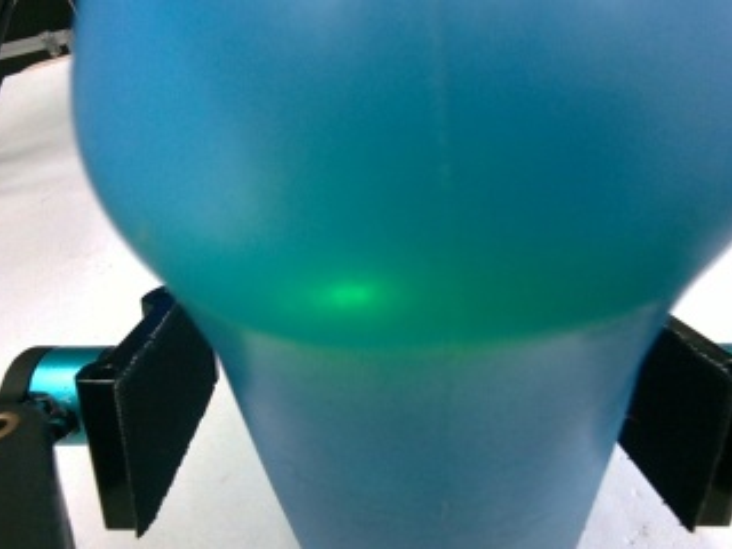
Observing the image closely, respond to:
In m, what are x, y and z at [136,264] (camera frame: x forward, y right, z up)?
(0.258, -0.123, 0.005)

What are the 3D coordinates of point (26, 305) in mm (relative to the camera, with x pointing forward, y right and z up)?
(243, -174, -16)

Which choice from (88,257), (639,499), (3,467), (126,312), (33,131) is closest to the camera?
(3,467)

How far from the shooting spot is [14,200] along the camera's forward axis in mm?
316

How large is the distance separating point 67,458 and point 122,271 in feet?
0.34

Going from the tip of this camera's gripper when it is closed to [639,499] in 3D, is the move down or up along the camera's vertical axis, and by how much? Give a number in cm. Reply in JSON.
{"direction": "down", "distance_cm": 6.1}

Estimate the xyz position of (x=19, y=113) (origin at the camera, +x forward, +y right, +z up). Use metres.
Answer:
(0.416, -0.304, 0.141)

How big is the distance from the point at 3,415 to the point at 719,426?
9.7 centimetres

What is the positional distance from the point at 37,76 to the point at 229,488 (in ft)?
1.64

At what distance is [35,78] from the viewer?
18.56 inches

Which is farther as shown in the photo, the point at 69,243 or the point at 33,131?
the point at 33,131

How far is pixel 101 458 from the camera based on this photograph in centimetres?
7.0

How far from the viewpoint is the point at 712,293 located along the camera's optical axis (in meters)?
0.21

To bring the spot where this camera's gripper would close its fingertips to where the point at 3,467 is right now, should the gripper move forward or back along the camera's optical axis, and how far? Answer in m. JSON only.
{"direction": "back", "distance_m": 0.061}

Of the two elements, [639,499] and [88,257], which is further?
[88,257]

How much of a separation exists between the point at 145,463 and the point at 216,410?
121mm

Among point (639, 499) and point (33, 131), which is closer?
point (639, 499)

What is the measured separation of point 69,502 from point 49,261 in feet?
0.49

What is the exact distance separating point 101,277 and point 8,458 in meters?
0.22

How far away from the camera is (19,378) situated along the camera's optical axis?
7.1 cm

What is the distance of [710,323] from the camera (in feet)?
0.65

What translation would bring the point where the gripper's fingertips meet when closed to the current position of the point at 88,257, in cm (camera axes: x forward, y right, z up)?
(15.4, -15.7, 1.8)

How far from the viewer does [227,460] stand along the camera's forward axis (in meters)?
0.17

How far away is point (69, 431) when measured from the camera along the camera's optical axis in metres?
0.07

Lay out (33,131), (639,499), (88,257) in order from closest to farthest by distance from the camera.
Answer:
(639,499) → (88,257) → (33,131)

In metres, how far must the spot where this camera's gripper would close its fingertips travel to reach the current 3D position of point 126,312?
0.17

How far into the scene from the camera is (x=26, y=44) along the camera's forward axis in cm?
161.4
